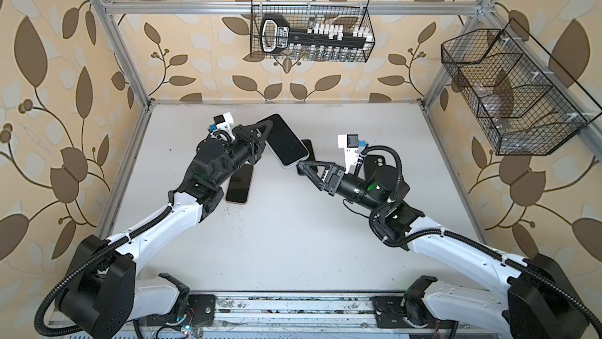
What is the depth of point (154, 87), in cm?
121.7
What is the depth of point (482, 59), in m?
0.900
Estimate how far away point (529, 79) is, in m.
0.737
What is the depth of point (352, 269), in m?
0.817
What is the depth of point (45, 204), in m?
0.733
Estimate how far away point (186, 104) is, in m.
1.225
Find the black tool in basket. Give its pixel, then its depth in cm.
(276, 36), 85.2 cm
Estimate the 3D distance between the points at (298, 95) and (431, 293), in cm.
82.1
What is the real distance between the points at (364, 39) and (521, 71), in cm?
40.0
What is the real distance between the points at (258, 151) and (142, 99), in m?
0.750
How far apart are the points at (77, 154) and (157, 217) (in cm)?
50.7
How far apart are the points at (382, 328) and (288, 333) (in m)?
0.232
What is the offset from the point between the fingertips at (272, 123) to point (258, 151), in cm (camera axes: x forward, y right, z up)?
-4.7, -3.4, -6.7
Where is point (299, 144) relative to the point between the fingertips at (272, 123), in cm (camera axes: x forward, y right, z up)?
-3.5, 6.5, -5.2
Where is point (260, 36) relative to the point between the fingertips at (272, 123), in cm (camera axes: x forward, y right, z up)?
10.8, -3.3, 25.5
